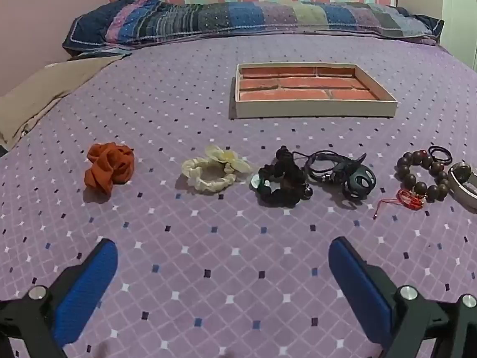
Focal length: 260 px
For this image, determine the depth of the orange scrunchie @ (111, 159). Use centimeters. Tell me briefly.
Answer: Roughly 31.6cm.
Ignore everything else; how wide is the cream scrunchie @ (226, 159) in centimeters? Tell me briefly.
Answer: Best guess: 7.3cm.
